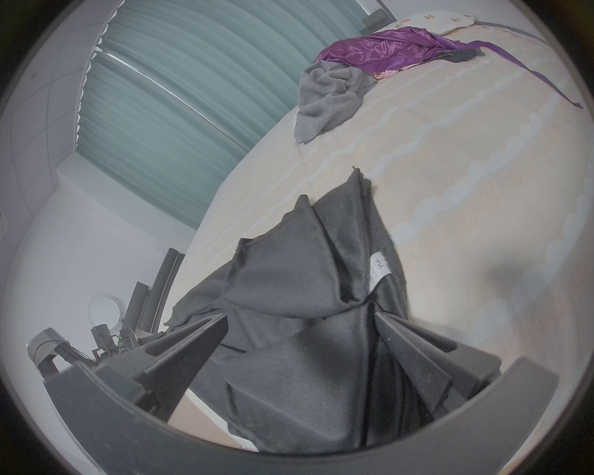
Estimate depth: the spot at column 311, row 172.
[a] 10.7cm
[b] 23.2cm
b
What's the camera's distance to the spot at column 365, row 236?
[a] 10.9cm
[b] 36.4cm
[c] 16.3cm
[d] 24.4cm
a
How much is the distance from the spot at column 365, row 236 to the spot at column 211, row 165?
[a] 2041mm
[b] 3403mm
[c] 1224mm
a
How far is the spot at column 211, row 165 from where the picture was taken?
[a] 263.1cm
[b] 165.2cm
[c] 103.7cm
b
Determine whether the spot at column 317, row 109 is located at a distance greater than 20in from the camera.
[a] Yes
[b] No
b
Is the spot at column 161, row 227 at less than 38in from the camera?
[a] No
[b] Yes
a
